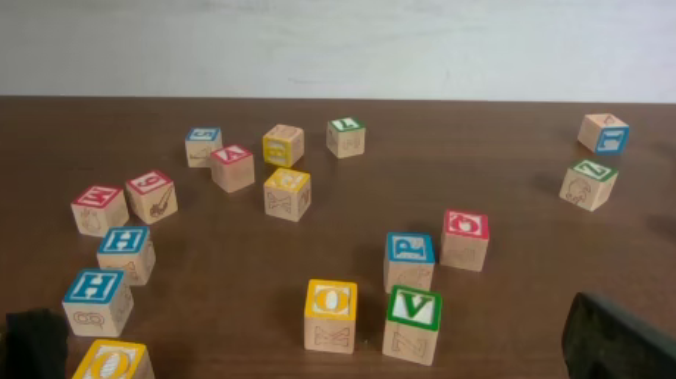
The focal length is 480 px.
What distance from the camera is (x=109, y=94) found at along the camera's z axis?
0.618 m

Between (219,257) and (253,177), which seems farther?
(253,177)

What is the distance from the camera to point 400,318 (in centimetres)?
28.3

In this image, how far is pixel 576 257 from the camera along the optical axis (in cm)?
38.1

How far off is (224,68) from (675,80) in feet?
1.852

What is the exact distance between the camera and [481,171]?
1.582 ft

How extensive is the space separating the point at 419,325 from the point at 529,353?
0.255ft

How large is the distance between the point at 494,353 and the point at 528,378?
0.022m

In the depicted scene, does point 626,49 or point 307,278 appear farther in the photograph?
point 626,49

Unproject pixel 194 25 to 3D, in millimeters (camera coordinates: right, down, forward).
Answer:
(-177, -202, 567)

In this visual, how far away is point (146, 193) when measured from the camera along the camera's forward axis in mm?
380

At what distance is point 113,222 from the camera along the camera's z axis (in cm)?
37.8

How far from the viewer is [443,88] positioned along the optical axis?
24.30 inches

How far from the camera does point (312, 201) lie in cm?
42.9

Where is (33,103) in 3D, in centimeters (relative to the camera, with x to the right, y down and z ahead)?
(-40.5, -11.4, 59.6)

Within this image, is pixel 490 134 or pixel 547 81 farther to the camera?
pixel 547 81

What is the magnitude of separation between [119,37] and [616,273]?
0.580 meters

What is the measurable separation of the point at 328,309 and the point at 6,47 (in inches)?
22.78

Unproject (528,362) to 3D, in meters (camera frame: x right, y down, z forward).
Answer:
(0.113, 0.103, 0.299)

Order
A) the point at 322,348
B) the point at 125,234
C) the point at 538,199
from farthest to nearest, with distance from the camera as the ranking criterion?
the point at 538,199, the point at 125,234, the point at 322,348

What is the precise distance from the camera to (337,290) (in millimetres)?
299

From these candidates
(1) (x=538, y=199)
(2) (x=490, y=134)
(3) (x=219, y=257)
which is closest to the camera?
(3) (x=219, y=257)

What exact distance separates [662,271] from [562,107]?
0.297 meters
